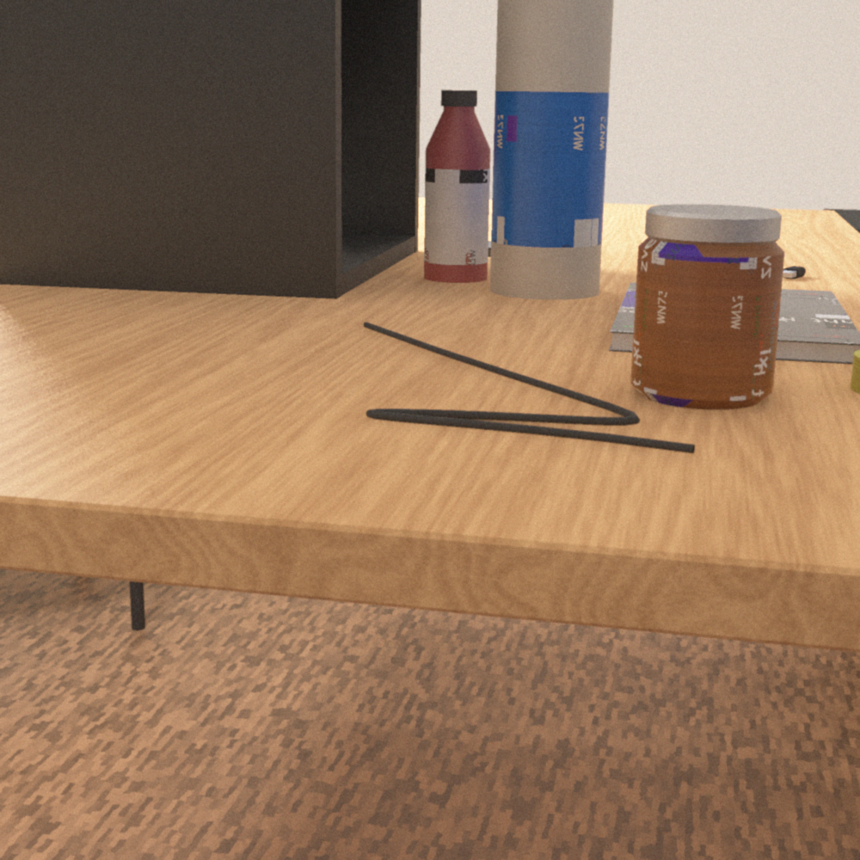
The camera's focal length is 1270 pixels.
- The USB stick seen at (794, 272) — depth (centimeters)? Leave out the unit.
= 111
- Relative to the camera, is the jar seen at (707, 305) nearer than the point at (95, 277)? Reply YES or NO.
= YES
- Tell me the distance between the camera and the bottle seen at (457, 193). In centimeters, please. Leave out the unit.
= 104
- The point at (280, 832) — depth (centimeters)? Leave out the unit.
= 188
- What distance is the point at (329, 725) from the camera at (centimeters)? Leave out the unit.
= 221
